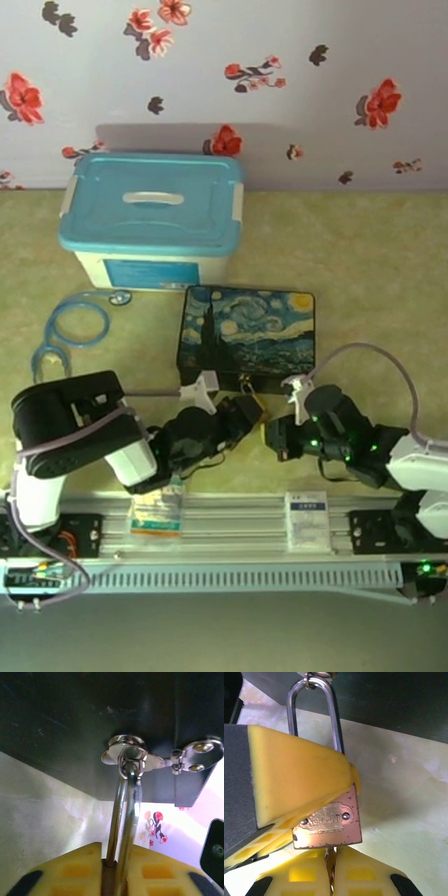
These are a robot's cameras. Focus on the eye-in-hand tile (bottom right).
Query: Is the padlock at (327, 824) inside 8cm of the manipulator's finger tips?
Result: Yes
